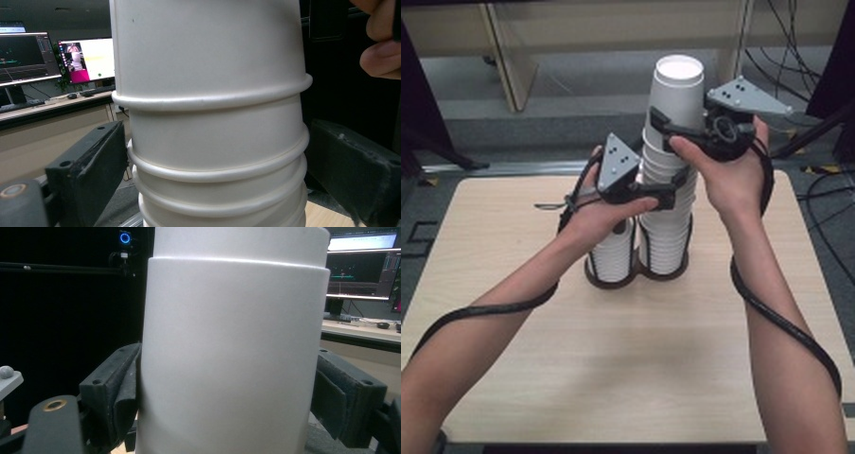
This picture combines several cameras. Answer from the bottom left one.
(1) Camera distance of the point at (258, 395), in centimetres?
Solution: 6.1 cm.
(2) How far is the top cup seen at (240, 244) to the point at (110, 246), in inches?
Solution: 58.7 in.
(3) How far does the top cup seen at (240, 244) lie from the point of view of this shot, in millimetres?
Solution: 54 mm.
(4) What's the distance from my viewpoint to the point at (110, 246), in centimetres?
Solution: 130.1 cm.
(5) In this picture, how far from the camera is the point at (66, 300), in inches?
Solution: 46.6 in.
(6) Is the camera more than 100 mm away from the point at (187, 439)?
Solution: No.
